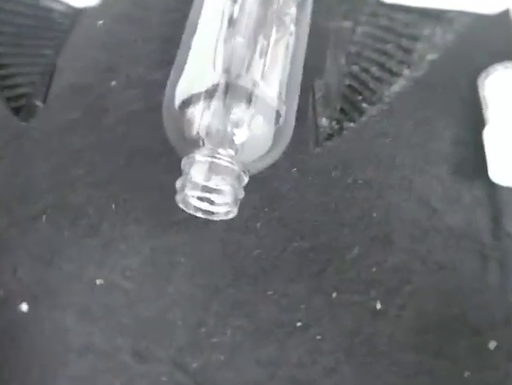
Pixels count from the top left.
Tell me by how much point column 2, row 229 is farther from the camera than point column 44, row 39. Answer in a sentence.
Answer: Subtracting the depth of point column 44, row 39 from that of point column 2, row 229 gives 0.045 m.
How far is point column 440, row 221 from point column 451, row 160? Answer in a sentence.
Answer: A straight line from point column 440, row 221 to point column 451, row 160 would be 0.025 m long.
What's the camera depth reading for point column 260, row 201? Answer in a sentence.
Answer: In camera coordinates, point column 260, row 201 has a depth of 0.144 m.
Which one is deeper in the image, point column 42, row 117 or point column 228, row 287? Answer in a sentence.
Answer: Of point column 228, row 287 and point column 42, row 117, the one with the larger depth is point column 42, row 117.
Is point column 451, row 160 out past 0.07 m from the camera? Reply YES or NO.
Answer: YES
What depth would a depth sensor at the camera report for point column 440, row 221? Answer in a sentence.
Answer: From where the picture was taken, point column 440, row 221 is about 0.144 m away.
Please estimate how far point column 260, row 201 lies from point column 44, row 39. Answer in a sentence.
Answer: The 3D distance between point column 260, row 201 and point column 44, row 39 comes to 0.078 m.
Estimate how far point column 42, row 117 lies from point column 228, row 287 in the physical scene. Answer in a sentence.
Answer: Going straight from point column 228, row 287 to point column 42, row 117 covers 0.089 m.
